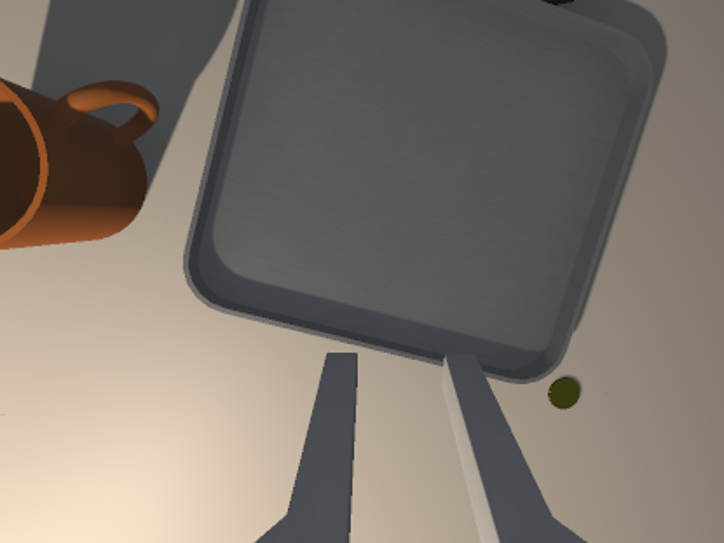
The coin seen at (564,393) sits 28.6 cm from the camera.
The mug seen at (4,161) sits 23.1 cm from the camera.
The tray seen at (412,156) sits 25.3 cm from the camera.
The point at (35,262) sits 25.1 cm from the camera.
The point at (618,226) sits 27.2 cm from the camera.
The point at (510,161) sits 25.8 cm from the camera.
